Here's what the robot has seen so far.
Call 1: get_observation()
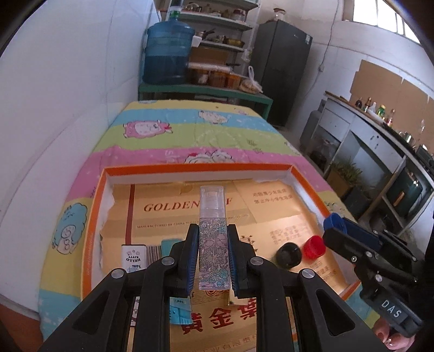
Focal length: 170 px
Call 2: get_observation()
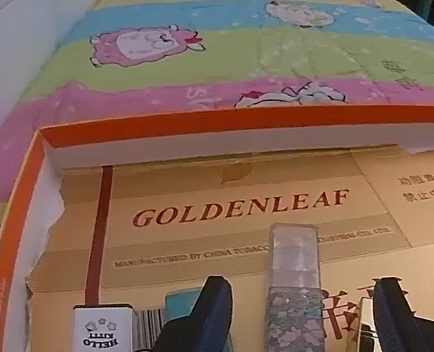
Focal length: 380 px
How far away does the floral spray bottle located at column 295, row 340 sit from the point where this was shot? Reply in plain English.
It's 4.7 inches away.
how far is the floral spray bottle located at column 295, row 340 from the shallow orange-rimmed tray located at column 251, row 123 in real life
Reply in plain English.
roughly 5.1 inches
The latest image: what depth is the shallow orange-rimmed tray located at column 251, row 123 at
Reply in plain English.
Somewhere near 8.5 inches.
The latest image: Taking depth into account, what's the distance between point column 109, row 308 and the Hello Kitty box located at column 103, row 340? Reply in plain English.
Looks like 0.5 inches.
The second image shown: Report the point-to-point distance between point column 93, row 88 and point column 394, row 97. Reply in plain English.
About 10.0 inches, straight-line.
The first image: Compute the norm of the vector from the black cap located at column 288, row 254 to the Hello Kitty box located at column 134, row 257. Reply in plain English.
I'd say 6.3 inches.
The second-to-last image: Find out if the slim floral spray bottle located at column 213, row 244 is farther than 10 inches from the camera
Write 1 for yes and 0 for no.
0
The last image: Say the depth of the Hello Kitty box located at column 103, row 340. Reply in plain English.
5.1 inches from the camera.
